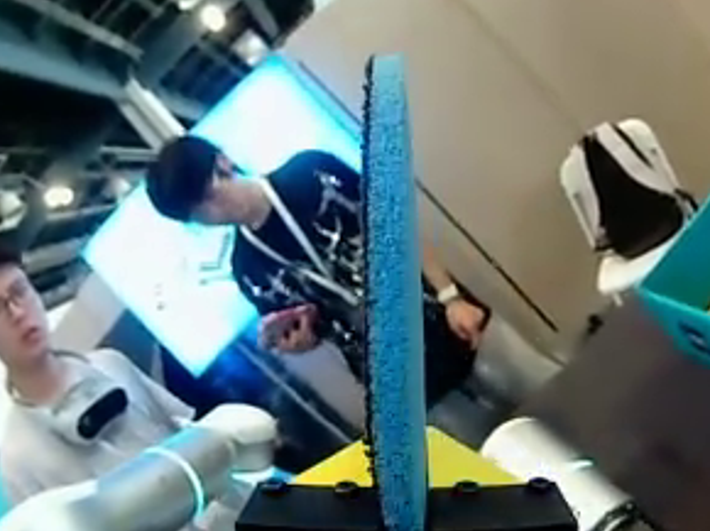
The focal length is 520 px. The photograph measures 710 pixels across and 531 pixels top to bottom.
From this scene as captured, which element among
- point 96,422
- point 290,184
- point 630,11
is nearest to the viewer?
point 96,422

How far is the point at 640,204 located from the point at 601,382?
101.8 cm

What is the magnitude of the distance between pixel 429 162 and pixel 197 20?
543.1 centimetres

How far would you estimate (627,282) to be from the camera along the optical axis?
1586mm

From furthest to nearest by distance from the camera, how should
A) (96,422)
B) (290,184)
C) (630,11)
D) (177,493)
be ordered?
(630,11)
(290,184)
(96,422)
(177,493)

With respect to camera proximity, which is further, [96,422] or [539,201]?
[539,201]

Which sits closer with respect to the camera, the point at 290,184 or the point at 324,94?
the point at 290,184

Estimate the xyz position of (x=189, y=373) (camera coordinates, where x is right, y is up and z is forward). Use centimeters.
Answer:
(-64.6, -41.8, 190.8)

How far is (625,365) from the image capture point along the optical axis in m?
0.773

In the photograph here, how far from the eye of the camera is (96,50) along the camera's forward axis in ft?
18.340

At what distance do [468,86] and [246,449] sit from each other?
5.453 ft

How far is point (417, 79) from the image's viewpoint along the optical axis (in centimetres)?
190.8

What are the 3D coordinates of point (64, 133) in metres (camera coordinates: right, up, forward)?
(-4.015, 1.733, 6.106)

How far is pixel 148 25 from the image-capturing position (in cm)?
602.3

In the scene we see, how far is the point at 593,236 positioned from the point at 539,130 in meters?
0.486

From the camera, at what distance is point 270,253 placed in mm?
1373

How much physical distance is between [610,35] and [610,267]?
987 millimetres

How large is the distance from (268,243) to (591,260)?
4.615 feet

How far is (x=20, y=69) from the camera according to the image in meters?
4.620

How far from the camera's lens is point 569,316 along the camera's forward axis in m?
2.106

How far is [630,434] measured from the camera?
649 mm

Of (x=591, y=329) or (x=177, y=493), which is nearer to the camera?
(x=177, y=493)

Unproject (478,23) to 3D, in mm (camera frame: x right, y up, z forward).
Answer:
(473, 957, 1835)
